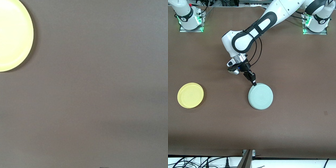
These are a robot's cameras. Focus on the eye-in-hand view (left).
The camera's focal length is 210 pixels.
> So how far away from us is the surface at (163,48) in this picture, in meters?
Around 0.515m.
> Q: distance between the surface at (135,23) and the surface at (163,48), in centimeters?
Around 9.0cm.
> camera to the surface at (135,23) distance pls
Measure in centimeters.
Around 49.8cm.
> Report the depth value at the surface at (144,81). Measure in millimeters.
Around 530mm.
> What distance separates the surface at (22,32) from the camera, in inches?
Around 19.0in.
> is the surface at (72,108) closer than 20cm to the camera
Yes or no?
No.
